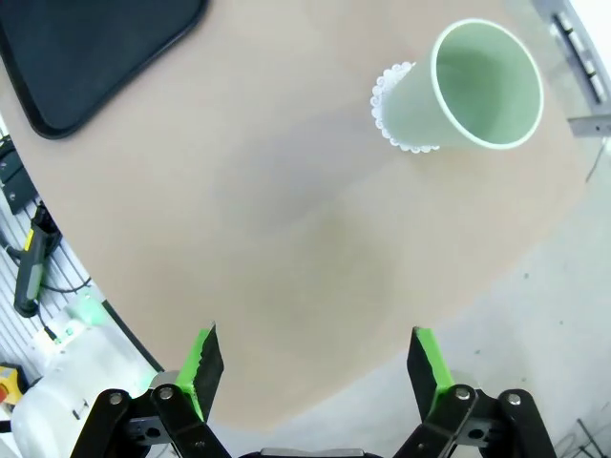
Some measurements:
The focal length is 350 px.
[request] What's the distance from my viewpoint to pixel x=151, y=212? I need it in meters.
[reply] Approximately 0.342 m.
[request] Which one is more distant from the lens: pixel x=52, y=16 or pixel x=82, y=327?
[reply] Pixel x=82, y=327.
[request] What's the depth of pixel x=599, y=306 in this frame? I need it in meters.
[reply] Approximately 1.482 m.
